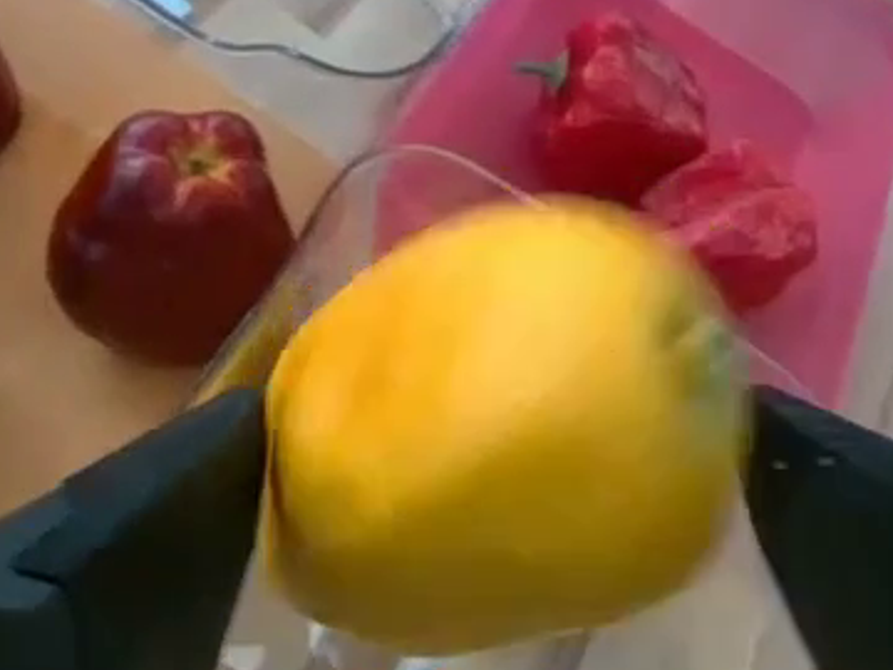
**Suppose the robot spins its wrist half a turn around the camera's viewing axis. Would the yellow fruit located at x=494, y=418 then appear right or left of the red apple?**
left

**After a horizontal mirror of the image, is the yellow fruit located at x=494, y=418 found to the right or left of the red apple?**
left

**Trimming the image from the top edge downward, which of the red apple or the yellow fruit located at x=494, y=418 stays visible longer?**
the yellow fruit

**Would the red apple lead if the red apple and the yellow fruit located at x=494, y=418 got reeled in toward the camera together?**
no

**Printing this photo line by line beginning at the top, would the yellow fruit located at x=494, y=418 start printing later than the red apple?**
yes

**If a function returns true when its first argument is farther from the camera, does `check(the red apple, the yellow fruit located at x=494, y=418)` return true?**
yes

